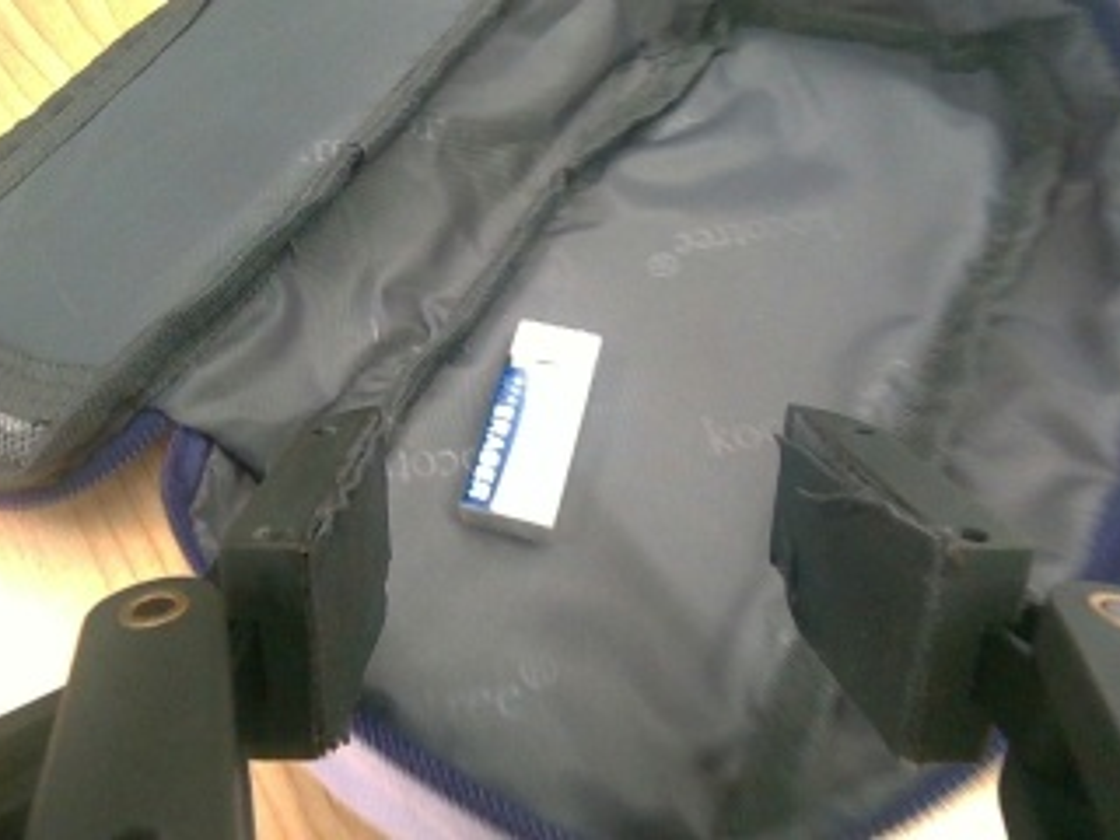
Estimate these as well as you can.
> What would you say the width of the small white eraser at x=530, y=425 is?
That'd be about 1.7 cm.
